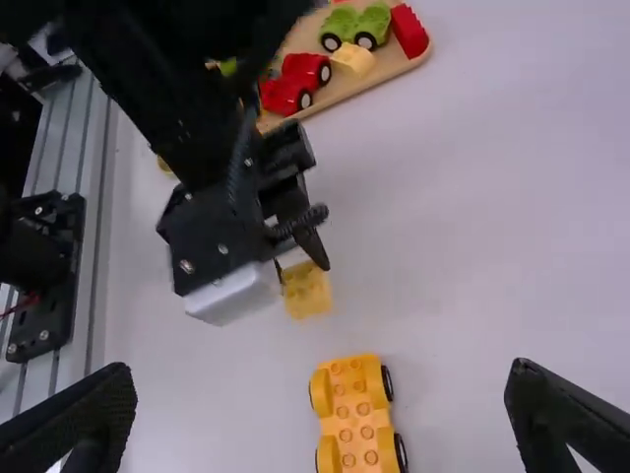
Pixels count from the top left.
camera to the surface at x=394, y=228 distance pls
36.6 centimeters.
For this image, determine the depth of the surface at x=278, y=193.
22.6 centimeters.
I want to know how far the surface at x=71, y=62 is from the camera.
66.8 centimeters.
what depth is the surface at x=322, y=447 at
27.1 centimeters.
Checking: how far is the surface at x=411, y=124 from my camera right now?
41.7 centimeters.
